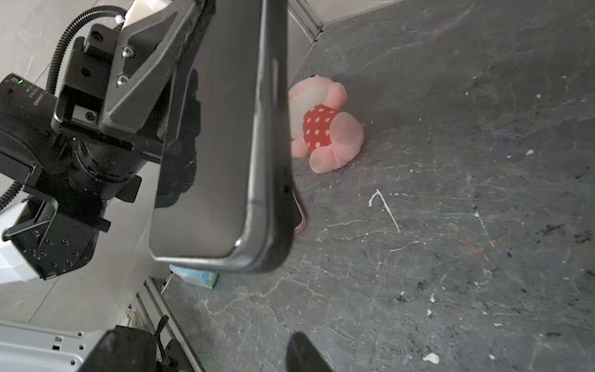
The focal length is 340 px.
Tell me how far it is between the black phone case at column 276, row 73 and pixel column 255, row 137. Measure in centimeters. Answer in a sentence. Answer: The distance of the black phone case at column 276, row 73 from pixel column 255, row 137 is about 2.0 cm.
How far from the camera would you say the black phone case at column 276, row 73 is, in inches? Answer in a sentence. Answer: The black phone case at column 276, row 73 is at a depth of 3.9 in.
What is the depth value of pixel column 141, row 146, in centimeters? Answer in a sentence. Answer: The camera sees pixel column 141, row 146 at a depth of 18.0 cm.
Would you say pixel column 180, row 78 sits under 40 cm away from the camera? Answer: yes
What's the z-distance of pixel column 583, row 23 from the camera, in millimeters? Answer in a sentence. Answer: The distance from the camera to pixel column 583, row 23 is 450 mm.
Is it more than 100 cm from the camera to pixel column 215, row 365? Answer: no
